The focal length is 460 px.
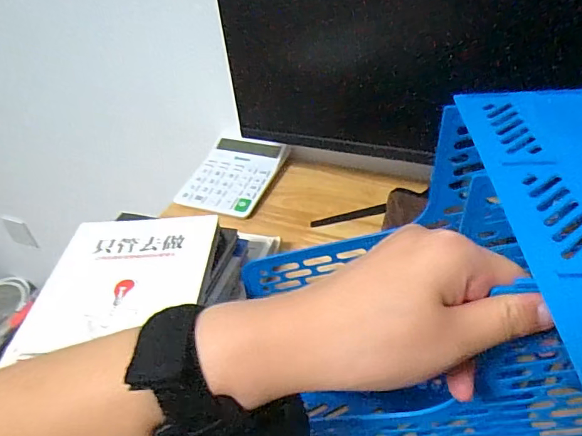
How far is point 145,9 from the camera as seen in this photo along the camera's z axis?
1.722m

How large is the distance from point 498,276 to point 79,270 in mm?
368

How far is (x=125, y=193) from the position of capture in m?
1.882

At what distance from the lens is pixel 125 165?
1.869m

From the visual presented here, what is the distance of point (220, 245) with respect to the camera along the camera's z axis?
1.532 feet

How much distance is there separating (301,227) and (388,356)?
423 millimetres

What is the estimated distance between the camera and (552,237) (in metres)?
0.204

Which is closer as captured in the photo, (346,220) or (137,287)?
(137,287)

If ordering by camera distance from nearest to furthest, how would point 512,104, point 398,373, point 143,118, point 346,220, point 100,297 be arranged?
point 398,373, point 512,104, point 100,297, point 346,220, point 143,118

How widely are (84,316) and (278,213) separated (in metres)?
0.301

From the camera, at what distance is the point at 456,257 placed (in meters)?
0.185

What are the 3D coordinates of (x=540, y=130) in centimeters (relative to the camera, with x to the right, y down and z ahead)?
(14.5, -5.1, 27.0)

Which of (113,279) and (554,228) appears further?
(113,279)

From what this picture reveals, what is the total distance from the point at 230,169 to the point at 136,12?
4.382ft

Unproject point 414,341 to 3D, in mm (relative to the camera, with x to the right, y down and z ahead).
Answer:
(48, 48, 180)

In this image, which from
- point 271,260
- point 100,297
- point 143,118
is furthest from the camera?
point 143,118

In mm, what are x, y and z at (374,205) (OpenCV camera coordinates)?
(111, -17, 617)

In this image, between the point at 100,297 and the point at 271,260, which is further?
the point at 271,260

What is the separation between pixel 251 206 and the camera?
62.5cm

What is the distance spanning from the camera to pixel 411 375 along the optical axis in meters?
0.179

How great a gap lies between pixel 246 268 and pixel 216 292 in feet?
0.123

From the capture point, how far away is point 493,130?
0.273 metres

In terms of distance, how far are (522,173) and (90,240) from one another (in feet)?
1.261
